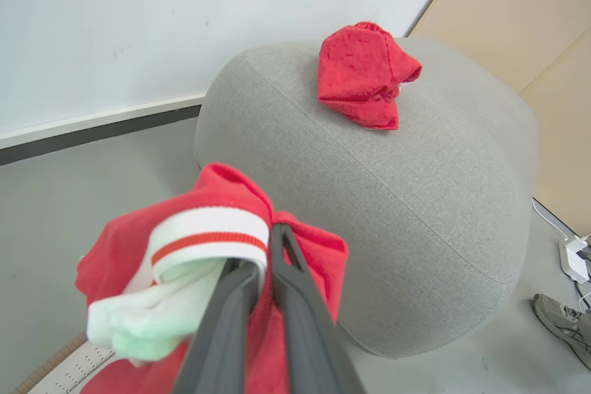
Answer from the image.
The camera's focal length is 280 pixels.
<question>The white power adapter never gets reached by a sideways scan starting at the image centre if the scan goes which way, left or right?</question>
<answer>Left.</answer>
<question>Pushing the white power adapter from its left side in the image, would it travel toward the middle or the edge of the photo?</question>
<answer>The edge.</answer>
